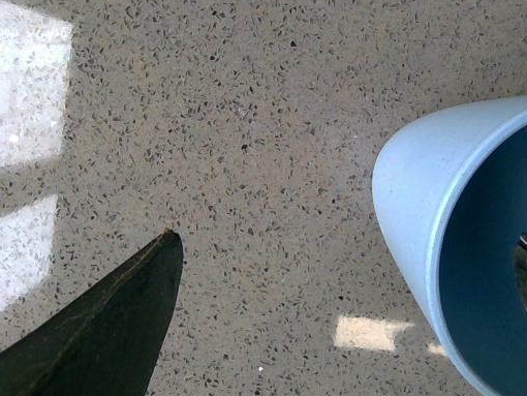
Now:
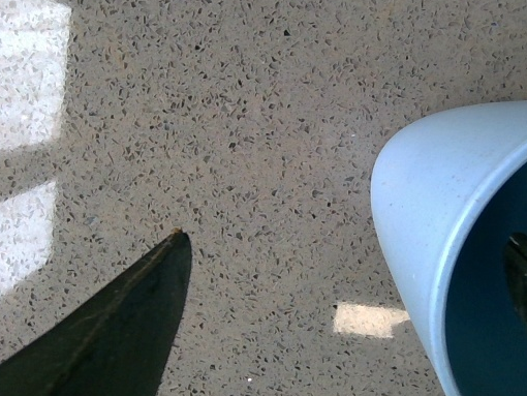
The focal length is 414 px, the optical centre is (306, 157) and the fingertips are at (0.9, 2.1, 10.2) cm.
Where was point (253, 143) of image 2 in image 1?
[264, 144]
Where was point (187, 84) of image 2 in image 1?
[203, 91]
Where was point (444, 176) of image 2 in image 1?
[436, 160]
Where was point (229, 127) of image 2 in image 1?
[242, 130]
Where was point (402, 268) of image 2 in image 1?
[402, 242]
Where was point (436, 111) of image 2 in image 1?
[430, 112]
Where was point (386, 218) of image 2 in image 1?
[387, 204]
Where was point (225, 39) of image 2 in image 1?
[238, 50]
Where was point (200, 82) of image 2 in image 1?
[215, 89]
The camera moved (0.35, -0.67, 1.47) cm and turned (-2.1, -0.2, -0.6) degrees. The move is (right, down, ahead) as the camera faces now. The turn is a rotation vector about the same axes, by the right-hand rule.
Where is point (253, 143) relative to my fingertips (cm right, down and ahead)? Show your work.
In image 1: (264, 144)
Lens distortion: small, but there's too little parallax to triangulate reliably
Depth ≈ 17.0 cm
Right of the camera = (x - centre x) × depth / focal length = (253 - 306) × 17.0 / 414 = -2.2 cm
Down from the camera = (y - centre y) × depth / focal length = (143 - 157) × 17.0 / 414 = -0.6 cm
From the fingertips = (right, down, depth) - fingertips = (-2.2, -0.6, 17.0) - (0.9, 2.1, 10.2) = (-3.1, -2.7, 6.8) cm
Between the fingers? no
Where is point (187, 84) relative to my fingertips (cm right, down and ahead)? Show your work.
In image 1: (203, 91)
Lens distortion: small
With the camera's turn undone = (203, 91) rotated by (2.1, 0.2, 0.6) degrees = (205, 74)
Disparity in x = 205 - 187 = 18 px
Pixels from centre = 205 - 306 = -101 px
Depth = (focal length × move right - pixels from centre × move ahead) / disparity = (414 × 0.35 - (-101) × 1.47) / 18 = (144.9 - (-148.47)) / 18 = 293.37 / 18 = 16.3 cm
Right of the camera = (x - centre x) × depth / focal length = (187 - 306) × 16.3 / 414 = -4.7 cm
Down from the camera = (y - centre y) × depth / focal length = (84 - 157) × 16.3 / 414 = -2.9 cm
From the fingertips = (right, down, depth) - fingertips = (-4.7, -2.9, 16.3) - (0.9, 2.1, 10.2) = (-5.6, -5.0, 6.1) cm
Between the fingers? no
